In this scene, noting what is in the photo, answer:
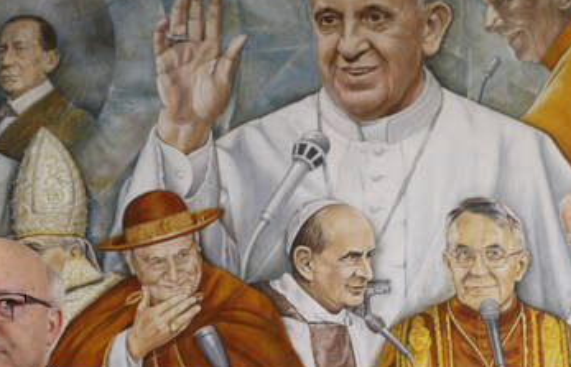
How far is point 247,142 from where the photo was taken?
13.3 ft

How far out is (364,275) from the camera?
155 inches

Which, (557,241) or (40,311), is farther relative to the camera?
(557,241)

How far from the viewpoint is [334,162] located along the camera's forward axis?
13.2ft

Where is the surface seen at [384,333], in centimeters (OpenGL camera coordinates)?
(29, -43, -387)

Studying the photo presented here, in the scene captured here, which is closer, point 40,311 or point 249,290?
point 40,311

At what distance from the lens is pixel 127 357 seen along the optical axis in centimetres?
392

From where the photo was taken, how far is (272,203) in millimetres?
3999

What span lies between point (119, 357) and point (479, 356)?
1.05 metres

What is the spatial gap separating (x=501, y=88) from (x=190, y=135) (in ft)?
3.11

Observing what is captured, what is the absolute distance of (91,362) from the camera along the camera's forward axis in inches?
155

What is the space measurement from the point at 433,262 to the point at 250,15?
96cm

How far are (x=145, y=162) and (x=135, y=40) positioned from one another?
395mm

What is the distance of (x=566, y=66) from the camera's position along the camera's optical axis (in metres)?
4.01

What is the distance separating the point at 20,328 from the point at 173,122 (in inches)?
46.7

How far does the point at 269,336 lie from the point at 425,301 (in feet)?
1.53

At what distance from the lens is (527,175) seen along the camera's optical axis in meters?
3.94

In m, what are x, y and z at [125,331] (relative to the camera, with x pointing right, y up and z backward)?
(-0.47, -0.44, -3.94)

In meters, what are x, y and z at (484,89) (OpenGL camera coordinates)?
(0.60, 0.28, -4.03)

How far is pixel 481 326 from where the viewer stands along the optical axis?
12.6 feet
